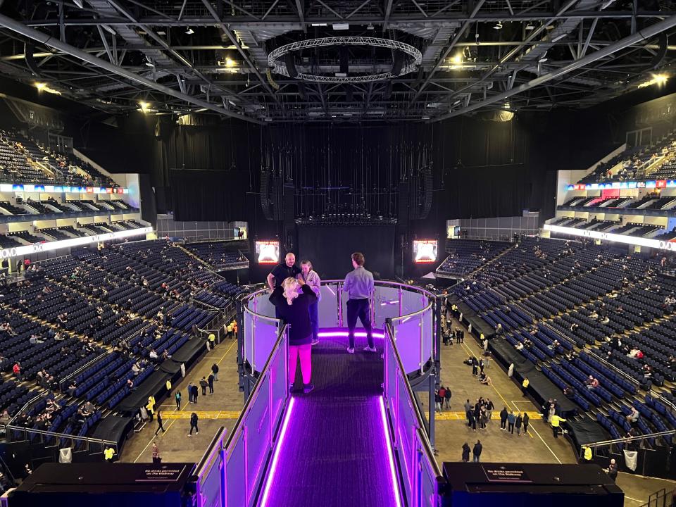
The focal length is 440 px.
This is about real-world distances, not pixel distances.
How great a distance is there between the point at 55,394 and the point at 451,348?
1727 centimetres

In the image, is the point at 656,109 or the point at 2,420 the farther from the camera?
the point at 656,109

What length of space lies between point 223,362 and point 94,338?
18.5 ft

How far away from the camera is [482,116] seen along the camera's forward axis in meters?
34.7

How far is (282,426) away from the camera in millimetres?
5652

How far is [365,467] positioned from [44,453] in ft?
36.8

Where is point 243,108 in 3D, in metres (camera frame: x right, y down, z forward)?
(-6.15, -9.47, 28.84)

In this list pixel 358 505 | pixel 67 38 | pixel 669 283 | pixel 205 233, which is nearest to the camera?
pixel 358 505

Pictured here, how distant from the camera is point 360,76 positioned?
19438 mm

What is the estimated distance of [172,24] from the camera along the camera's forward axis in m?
14.1

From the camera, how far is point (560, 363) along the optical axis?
1788 cm

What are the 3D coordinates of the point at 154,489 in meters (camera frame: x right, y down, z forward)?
(-1.03, 1.32, 2.47)

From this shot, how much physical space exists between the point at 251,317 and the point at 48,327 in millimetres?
15789

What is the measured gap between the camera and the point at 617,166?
3148 centimetres

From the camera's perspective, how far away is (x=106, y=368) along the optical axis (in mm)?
16781

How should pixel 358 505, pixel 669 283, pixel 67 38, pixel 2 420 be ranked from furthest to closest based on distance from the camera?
1. pixel 669 283
2. pixel 67 38
3. pixel 2 420
4. pixel 358 505

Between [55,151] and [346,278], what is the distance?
1290 inches

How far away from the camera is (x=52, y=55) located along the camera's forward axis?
19.2m

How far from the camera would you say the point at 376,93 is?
26.0m

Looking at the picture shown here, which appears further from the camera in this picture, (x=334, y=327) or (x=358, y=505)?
(x=334, y=327)

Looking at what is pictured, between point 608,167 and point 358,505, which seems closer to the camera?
point 358,505

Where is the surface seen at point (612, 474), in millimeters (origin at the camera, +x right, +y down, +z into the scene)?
(7167, 5772, 11484)

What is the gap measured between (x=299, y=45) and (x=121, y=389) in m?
13.9
